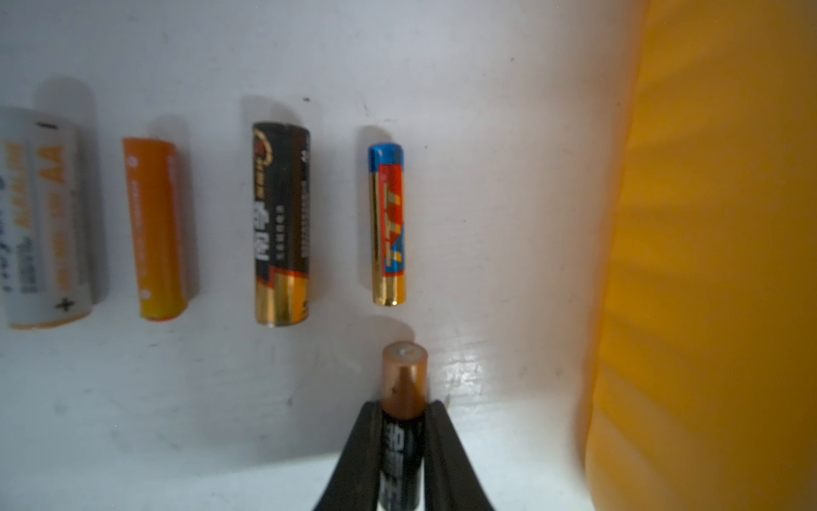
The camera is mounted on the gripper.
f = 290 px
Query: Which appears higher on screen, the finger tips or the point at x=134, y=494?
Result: the finger tips
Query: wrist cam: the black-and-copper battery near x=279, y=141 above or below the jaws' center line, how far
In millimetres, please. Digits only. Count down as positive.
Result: -79
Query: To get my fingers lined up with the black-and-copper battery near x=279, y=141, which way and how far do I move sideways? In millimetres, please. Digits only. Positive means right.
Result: -30
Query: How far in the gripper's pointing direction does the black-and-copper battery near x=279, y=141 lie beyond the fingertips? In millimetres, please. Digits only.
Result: 9
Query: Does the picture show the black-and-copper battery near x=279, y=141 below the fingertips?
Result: no
